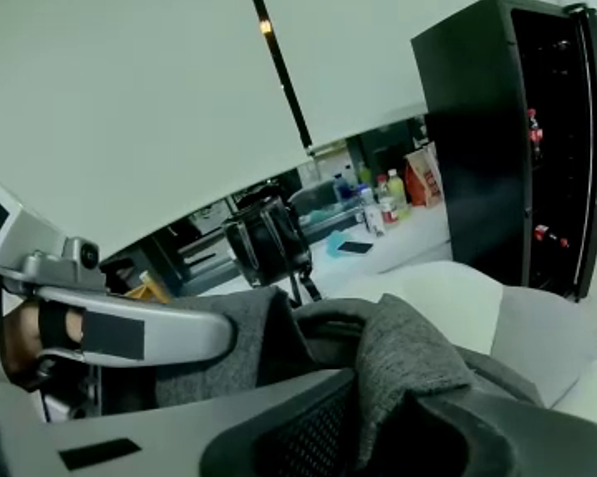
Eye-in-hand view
Operator: Estimate the camera's range to the point at x=397, y=77. Use centimetres. Tell me briefly.
Robot: About 83.5 cm from the camera.
Operator: Distance between the point at x=297, y=19 and the point at x=397, y=77 please
Use centimetres. Answer in a sentence.
Robot: I get 43.3 cm.
Operator: depth of the point at x=247, y=221
Use centimetres. Tell me briefly.
Robot: 88.8 cm from the camera.
Operator: From where this photo was taken, how far away is the point at x=478, y=212, in centimetres? Tell me briefly.
Robot: About 62.2 cm.
Operator: Give me the depth of the point at x=237, y=42. Use centimetres. Answer in a sentence.
Robot: Its depth is about 76.9 cm.
Operator: Can you tell how far the point at x=378, y=48 is from the camera, in centimetres? Answer in a sentence.
Robot: It's roughly 79.2 cm from the lens.
Operator: depth of the point at x=189, y=153
Use centimetres. Tell me briefly.
Robot: About 89.7 cm from the camera.
